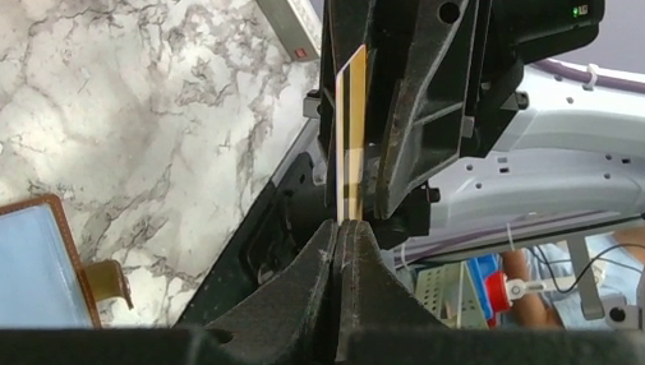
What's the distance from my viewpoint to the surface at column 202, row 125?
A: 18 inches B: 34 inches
A
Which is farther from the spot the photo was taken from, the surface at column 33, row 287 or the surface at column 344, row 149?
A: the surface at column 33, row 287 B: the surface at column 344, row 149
A
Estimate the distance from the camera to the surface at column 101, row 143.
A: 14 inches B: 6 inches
A
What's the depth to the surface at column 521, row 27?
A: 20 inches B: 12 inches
B
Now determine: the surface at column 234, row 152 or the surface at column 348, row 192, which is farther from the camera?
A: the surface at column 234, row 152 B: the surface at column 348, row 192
A
